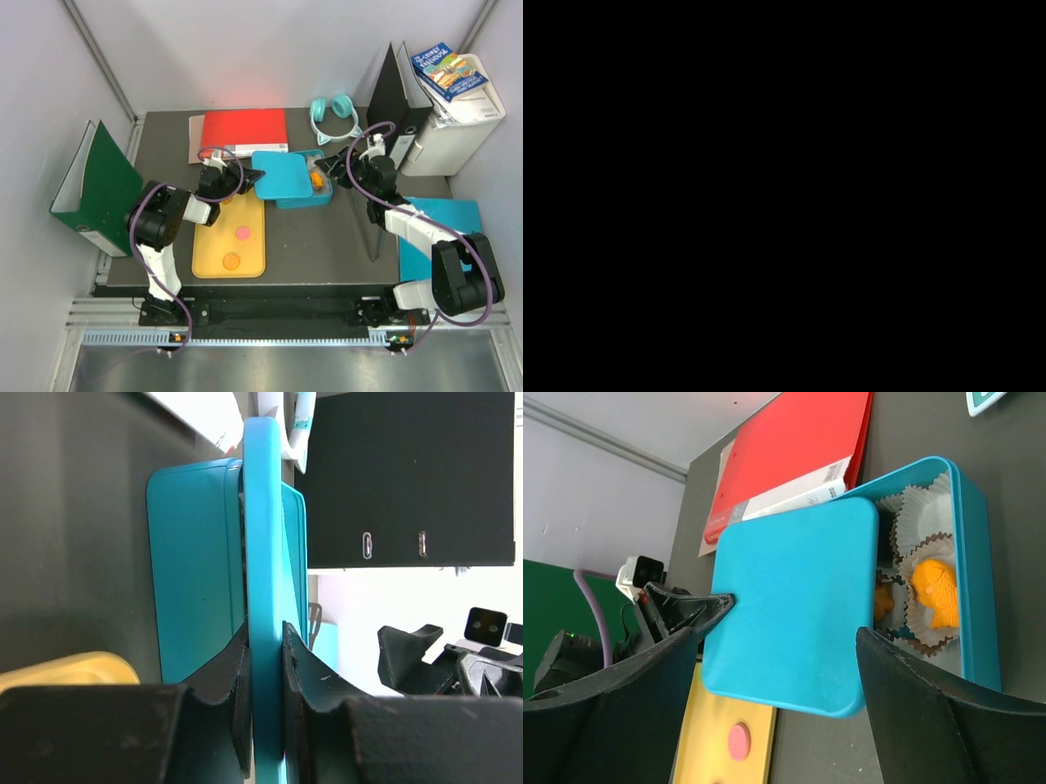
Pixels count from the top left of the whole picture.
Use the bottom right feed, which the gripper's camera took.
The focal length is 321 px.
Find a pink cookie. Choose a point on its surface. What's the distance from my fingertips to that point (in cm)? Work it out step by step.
Where the fingertips would meet: at (776, 634), depth ≈ 14.9 cm
Pink cookie: at (738, 742), depth ≈ 41.2 cm
Forward = object depth − fingertip depth = 41.2 − 14.9 = 26.3 cm
Right of the fingertips ≈ -5.6 cm
Down from the fingertips ≈ 17.5 cm
Total distance = √(forward² + right² + down²) = √(26.3² + (-5.6)² + 17.5²) = 32.1 cm
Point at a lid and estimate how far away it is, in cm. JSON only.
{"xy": [792, 595], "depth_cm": 28.6}
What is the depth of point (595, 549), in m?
0.741
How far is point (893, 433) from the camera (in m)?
0.334
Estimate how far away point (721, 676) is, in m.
0.313
